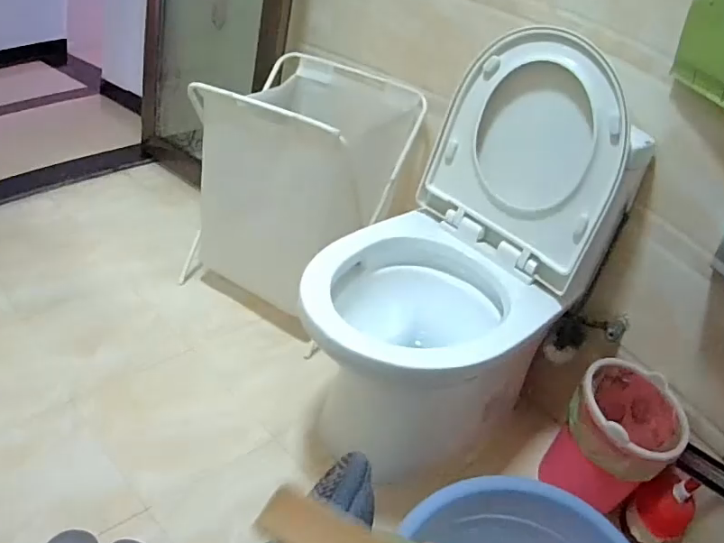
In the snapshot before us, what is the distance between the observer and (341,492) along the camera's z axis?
0.384 meters

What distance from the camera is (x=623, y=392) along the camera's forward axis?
3.733 ft

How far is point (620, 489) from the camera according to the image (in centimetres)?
107.8

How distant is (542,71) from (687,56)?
0.963 feet

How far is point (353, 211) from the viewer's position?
116.6 cm

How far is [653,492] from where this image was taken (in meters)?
1.045

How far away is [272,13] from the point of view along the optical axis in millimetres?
1324

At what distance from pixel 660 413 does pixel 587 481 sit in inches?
8.91

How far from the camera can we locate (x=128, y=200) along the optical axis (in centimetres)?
156.6

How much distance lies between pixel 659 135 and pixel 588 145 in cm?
24.5

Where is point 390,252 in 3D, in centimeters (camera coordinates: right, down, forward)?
(5.2, -3.5, 100.4)

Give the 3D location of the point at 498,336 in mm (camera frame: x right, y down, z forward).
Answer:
(223, 100, 882)

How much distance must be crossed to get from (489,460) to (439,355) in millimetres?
494

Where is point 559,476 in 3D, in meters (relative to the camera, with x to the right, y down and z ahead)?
(0.467, 0.446, 1.155)

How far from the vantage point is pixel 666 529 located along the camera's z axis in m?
0.998

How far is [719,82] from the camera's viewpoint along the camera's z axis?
81.2 centimetres
